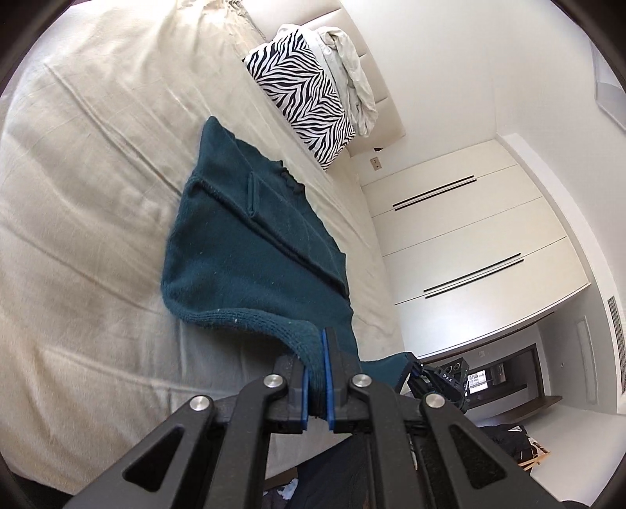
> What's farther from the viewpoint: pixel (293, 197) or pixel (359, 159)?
pixel (359, 159)
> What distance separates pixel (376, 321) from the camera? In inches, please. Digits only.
28.5
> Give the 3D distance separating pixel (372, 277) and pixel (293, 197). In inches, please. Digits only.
20.1
